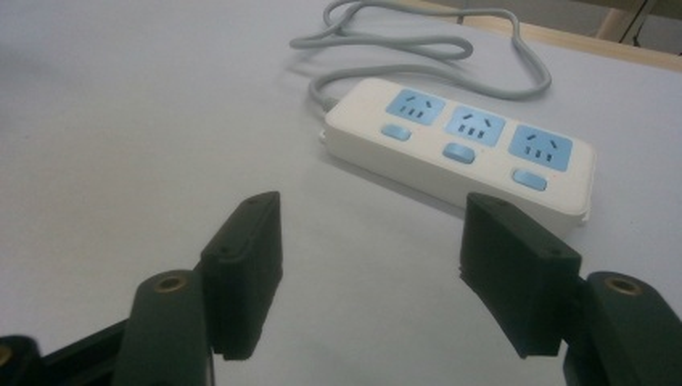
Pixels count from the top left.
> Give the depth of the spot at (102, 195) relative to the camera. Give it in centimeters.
By my estimate, the spot at (102, 195) is 22.8 centimeters from the camera.
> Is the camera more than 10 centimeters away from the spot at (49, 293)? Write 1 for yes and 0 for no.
1
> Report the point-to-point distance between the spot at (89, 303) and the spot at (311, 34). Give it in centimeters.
distance from the spot at (89, 303) to the spot at (311, 34) is roughly 31.9 centimeters
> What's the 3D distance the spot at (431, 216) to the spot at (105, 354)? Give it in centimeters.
From the spot at (431, 216) to the spot at (105, 354) it is 18.3 centimeters.
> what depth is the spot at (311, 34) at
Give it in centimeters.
The camera depth at the spot at (311, 34) is 37.7 centimeters.
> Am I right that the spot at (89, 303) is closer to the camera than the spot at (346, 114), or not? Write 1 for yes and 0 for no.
1
